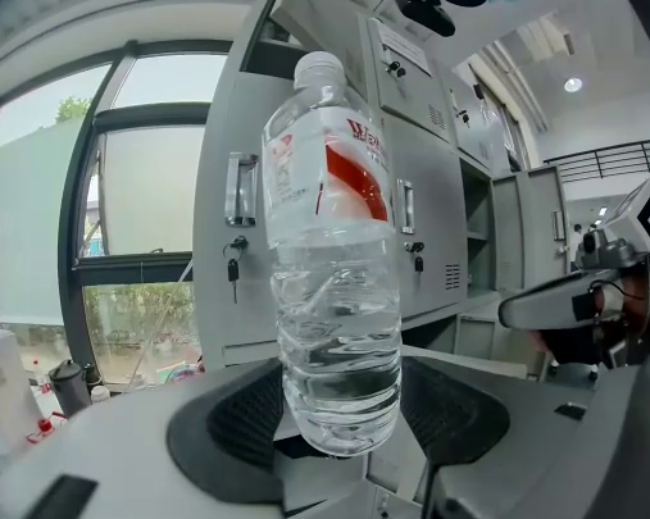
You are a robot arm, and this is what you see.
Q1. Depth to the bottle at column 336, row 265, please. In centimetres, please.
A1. Approximately 6.3 centimetres

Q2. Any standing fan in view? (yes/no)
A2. No

